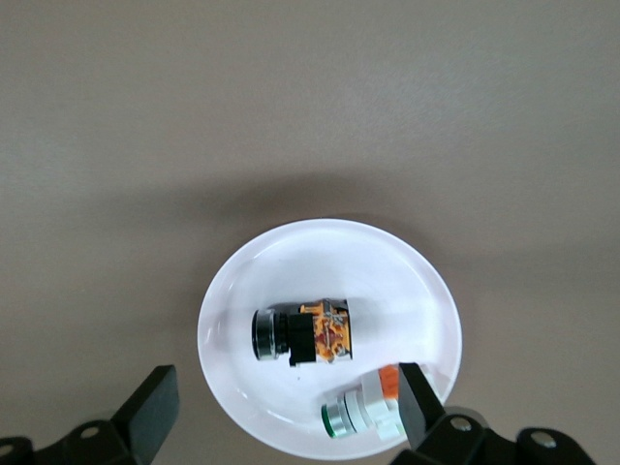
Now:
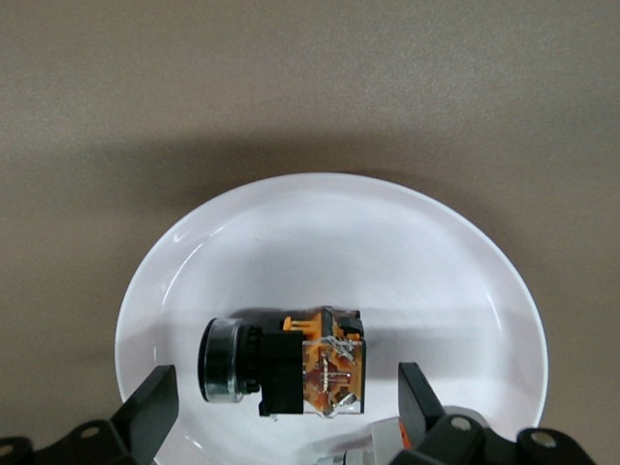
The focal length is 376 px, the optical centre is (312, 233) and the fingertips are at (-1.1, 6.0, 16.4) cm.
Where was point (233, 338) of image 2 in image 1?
[271, 320]
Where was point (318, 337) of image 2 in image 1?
[321, 314]
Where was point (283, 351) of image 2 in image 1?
[301, 324]
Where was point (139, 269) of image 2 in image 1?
[212, 282]
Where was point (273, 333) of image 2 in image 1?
[294, 315]
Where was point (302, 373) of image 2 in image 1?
[314, 336]
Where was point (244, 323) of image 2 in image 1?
[276, 312]
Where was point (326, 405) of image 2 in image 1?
[330, 356]
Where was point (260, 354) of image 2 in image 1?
[287, 327]
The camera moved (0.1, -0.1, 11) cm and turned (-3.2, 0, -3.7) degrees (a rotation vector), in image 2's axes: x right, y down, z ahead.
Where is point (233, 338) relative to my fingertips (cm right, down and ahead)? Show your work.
In image 1: (271, 320)
Lens distortion: small
Corrected for the turn = (271, 320) rotated by (3.2, 0, 3.7) degrees = (267, 295)
Shift in y = 295 - 338 = -43 px
Pixels from centre = 295 - 233 = 62 px
Depth = (focal length * move down - pixels from centre * move ahead) / shift = (376 * (-0.1) - 62 * 11) / (-43) = (-37.6 - 682) / (-43) = -719.6 / (-43) = 16.7 cm
Right of the camera = (x - centre x) * depth / focal length = (233 - 312) * 16.7 / 376 = -3.5 cm
Down from the camera = (y - centre y) * depth / focal length = (338 - 233) * 16.7 / 376 = 4.7 cm
Offset = (right, down, depth) - fingertips = (-3.5, 4.7, 16.7) - (-1.1, 6.0, 16.4) = (-2.4, -1.3, 0.3) cm
Between the fingers? maybe
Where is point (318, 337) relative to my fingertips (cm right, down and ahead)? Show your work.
In image 1: (321, 314)
Lens distortion: small
Corrected for the turn = (321, 314) rotated by (3.2, 0, 3.7) degrees = (316, 293)
Shift in y = 293 - 337 = -44 px
Pixels from centre = 293 - 233 = 60 px
Depth = (focal length * move down - pixels from centre * move ahead) / shift = (376 * (-0.1) - 60 * 11) / (-44) = (-37.6 - 660) / (-44) = -697.6 / (-44) = 15.9 cm
Right of the camera = (x - centre x) * depth / focal length = (318 - 312) * 15.9 / 376 = 0.3 cm
Down from the camera = (y - centre y) * depth / focal length = (337 - 233) * 15.9 / 376 = 4.4 cm
Offset = (right, down, depth) - fingertips = (0.3, 4.4, 15.9) - (-1.1, 6.0, 16.4) = (1.4, -1.6, -0.5) cm
Between the fingers? maybe
